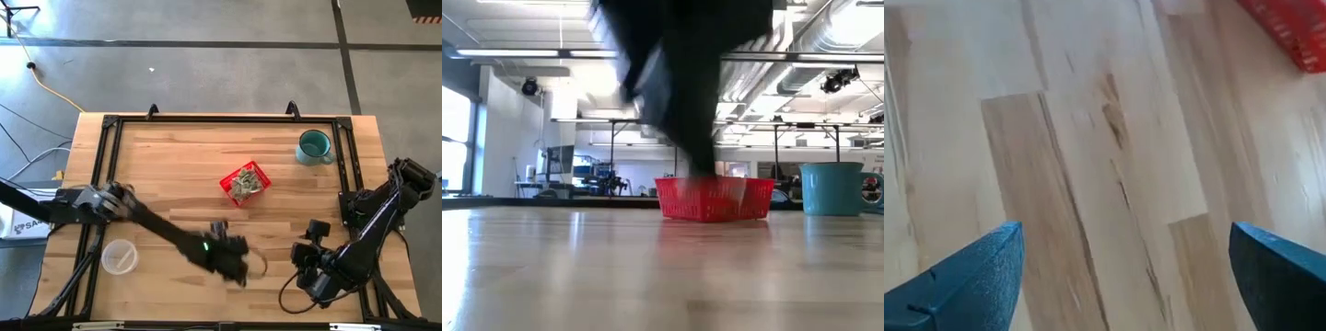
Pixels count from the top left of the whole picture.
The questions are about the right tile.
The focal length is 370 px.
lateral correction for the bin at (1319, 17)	right
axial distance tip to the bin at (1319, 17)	17cm
